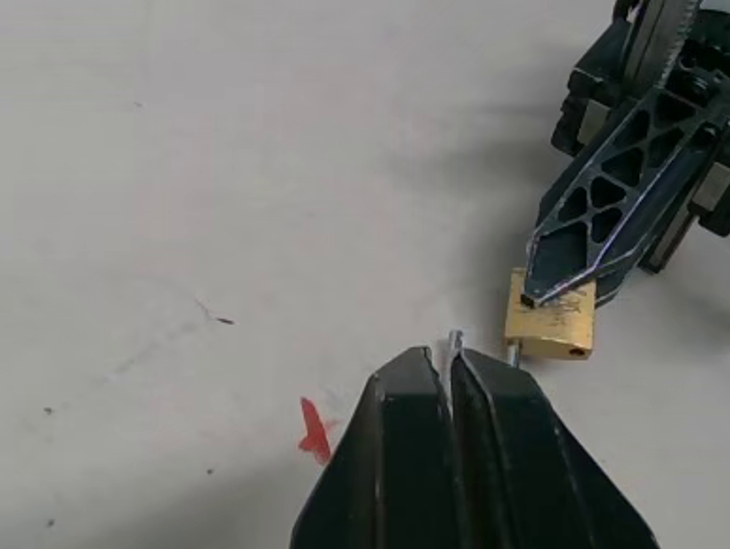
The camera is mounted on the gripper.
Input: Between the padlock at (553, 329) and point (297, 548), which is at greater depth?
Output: the padlock at (553, 329)
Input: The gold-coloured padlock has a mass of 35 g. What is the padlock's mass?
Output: 35 g
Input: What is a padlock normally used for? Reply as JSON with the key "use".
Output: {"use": "locking things such as gates, lockers or boxes"}
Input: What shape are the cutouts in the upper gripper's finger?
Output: Mostly rounded triangles
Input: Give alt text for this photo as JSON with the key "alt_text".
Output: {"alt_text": "Two dark robot grippers over a pale surface, one of them holding a brass-coloured object"}
